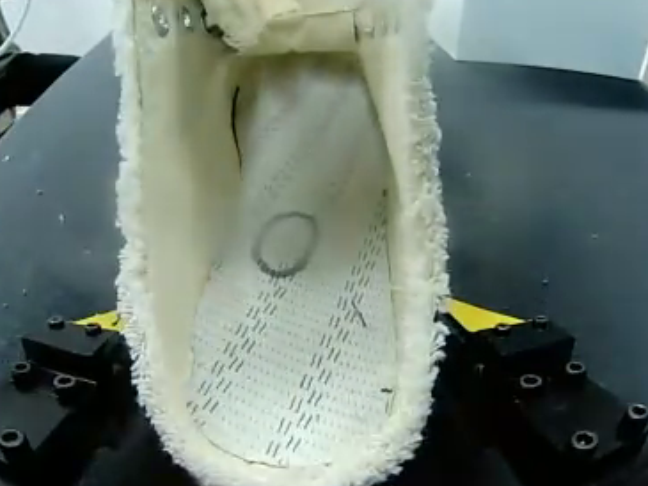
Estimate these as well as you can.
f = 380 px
* **the surface at 604,135 distance from viewpoint:** 219 millimetres
* **the surface at 597,34 distance from viewpoint:** 273 millimetres
* **the surface at 48,164 distance from viewpoint:** 181 millimetres
* **the surface at 249,391 distance from viewpoint:** 97 millimetres
* **the surface at 311,100 distance from viewpoint:** 210 millimetres
* **the surface at 542,250 distance from viewpoint:** 150 millimetres
* **the surface at 512,98 camera distance:** 249 millimetres
